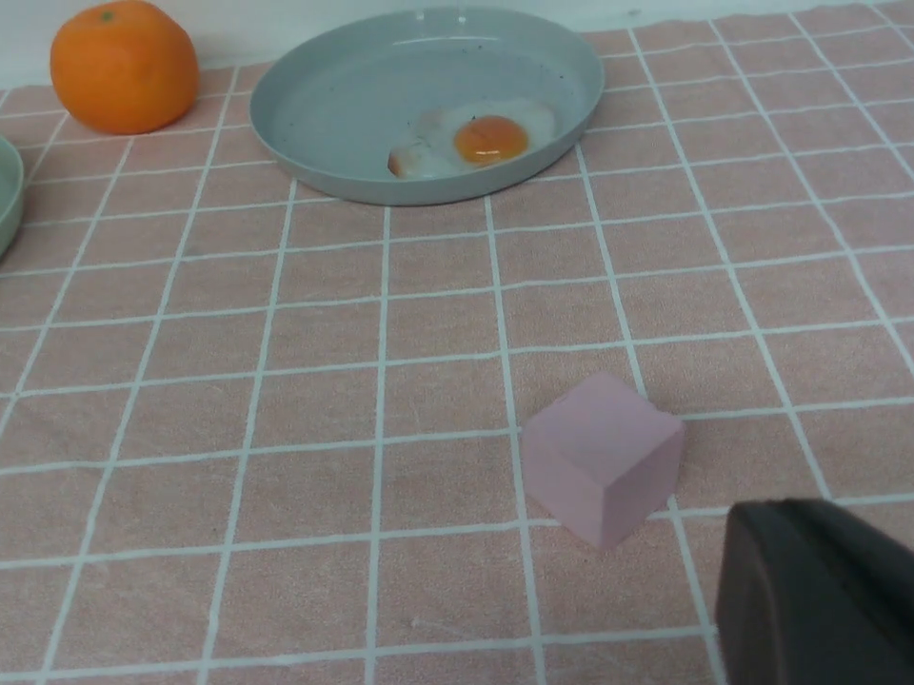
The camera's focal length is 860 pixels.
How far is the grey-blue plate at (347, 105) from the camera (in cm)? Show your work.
Physical size ≈ 18.3 cm
Edge pixels: (252, 126), (603, 87)
Size in pixels = √((603 - 252)² + (126 - 87)²) = 353 px
Depth = focal length · physical size / size in pixels = 860 · 18.3 / 353 = 44.6 cm
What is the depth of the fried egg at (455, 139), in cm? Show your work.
Physical size ≈ 8.6 cm
Edge pixels: (389, 153), (556, 119)
Size in pixels = √((556 - 389)² + (153 - 119)²) = 170 px
Depth = focal length · physical size / size in pixels = 860 · 8.6 / 170 = 43.5 cm
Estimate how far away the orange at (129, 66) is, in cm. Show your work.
Physical size ≈ 7.7 cm
Edge pixels: (56, 91), (192, 46)
Size in pixels = √((192 - 56)² + (91 - 46)²) = 143 px
Depth = focal length · physical size / size in pixels = 860 · 7.7 / 143 = 46.3 cm
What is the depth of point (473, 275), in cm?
36.7
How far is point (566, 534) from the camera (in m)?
0.267
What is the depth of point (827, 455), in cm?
27.8
